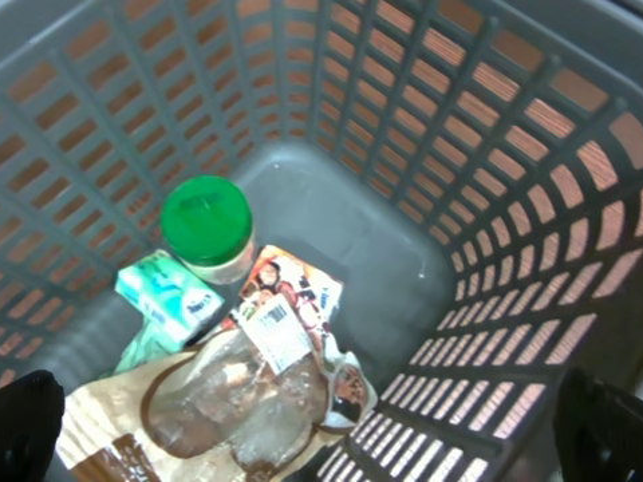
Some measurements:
1. Depth to the spot at pixel (256, 117), please.
375 mm
2. Depth to the spot at pixel (519, 216), please.
292 mm
3. Depth to the spot at pixel (98, 38), please.
221 mm
4. Depth to the spot at pixel (395, 206), please.
402 mm
5. Depth to the spot at pixel (379, 458), please.
250 mm
6. Depth to the spot at pixel (369, 413), please.
331 mm
7. Depth to the spot at pixel (432, 338), please.
356 mm
